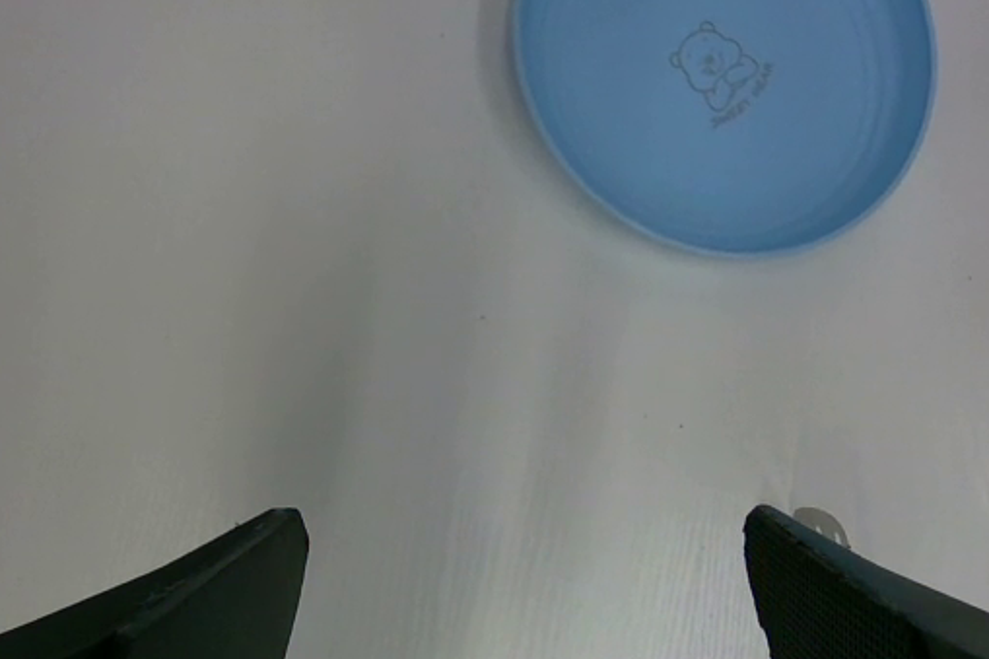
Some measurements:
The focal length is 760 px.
the light-blue plate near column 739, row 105 ahead of fingertips along the gripper's pointing direction (centimetres) = 26.8
sideways move to the light-blue plate (centimetres) = 10.4 to the right
